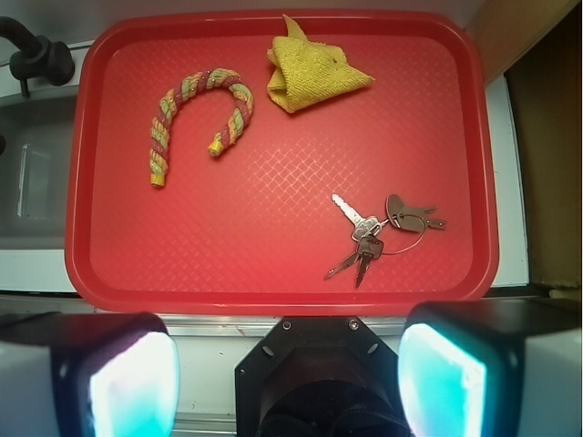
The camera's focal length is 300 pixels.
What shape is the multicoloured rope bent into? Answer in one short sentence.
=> The rope is bent into a curved hook, like a candy cane.
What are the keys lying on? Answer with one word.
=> Tray
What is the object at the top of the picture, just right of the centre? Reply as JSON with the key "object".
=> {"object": "yellow cloth"}
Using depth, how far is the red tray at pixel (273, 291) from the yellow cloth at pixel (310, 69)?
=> I'd say 8.3in.
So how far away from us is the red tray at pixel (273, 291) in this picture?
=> Approximately 11.1in.
